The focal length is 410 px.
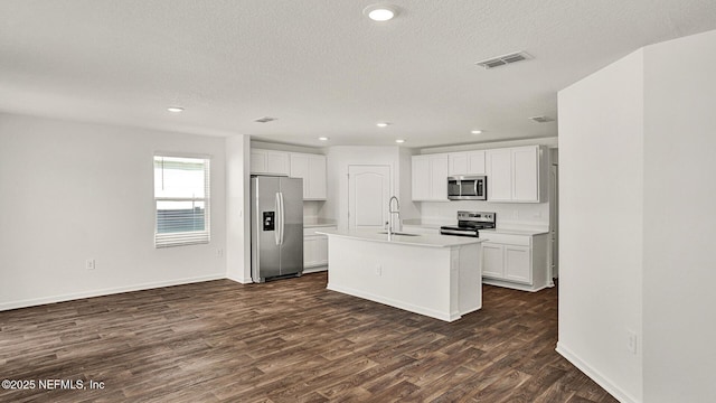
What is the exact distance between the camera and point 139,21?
7.55 ft

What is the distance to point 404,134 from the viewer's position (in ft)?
21.3

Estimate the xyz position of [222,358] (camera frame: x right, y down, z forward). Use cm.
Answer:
(-116, 134, 350)

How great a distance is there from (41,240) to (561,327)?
19.9ft

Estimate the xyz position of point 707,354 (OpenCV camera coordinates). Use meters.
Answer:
(2.03, 0.89, 2.39)

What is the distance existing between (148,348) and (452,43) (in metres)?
3.63

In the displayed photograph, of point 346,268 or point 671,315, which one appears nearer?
point 671,315

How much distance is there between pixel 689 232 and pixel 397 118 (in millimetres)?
3288

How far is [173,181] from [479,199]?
4927mm

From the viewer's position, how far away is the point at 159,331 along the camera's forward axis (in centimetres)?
423

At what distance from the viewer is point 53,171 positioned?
17.3ft

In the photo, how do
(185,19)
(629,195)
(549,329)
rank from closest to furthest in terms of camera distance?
1. (185,19)
2. (629,195)
3. (549,329)

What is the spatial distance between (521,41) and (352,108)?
2.24 meters

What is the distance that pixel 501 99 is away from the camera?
412 cm

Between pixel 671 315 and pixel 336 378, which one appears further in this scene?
pixel 336 378

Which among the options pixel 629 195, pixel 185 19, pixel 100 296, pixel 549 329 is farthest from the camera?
pixel 100 296

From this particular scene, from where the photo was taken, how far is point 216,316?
4.77 meters

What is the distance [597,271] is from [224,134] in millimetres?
5482

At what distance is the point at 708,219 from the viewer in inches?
93.6

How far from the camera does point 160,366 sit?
3.35 meters

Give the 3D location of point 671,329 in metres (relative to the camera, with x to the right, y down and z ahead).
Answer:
(1.92, 0.78, 2.51)

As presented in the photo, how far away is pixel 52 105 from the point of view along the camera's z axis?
4.45 meters

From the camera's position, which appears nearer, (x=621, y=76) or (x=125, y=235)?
(x=621, y=76)
